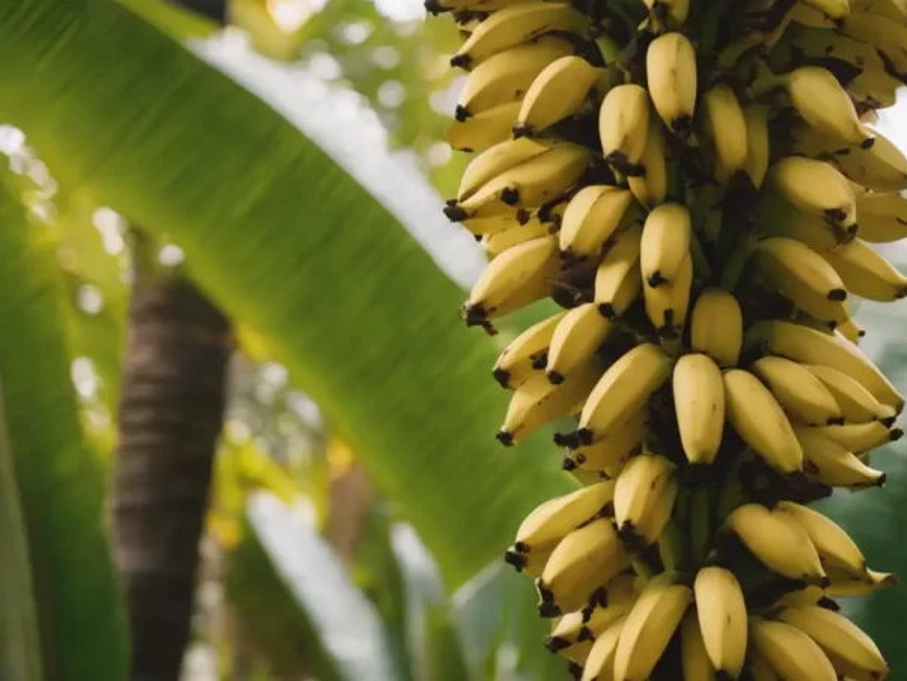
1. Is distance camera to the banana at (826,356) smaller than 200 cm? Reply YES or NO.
YES
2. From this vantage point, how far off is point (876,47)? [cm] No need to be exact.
From where the picture was taken, point (876,47) is about 124 cm away.
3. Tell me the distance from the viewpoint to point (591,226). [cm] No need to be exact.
Along the camera's viewing axis, point (591,226) is 114 cm out.
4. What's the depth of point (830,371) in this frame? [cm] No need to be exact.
Point (830,371) is at a depth of 118 cm.
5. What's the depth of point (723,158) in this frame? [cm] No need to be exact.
As far as I can tell, point (723,158) is 113 cm from the camera.
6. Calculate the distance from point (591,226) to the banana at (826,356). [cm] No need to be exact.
The distance of point (591,226) from the banana at (826,356) is about 20 cm.
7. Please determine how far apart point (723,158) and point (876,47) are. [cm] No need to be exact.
Point (723,158) and point (876,47) sit about 19 cm from each other.
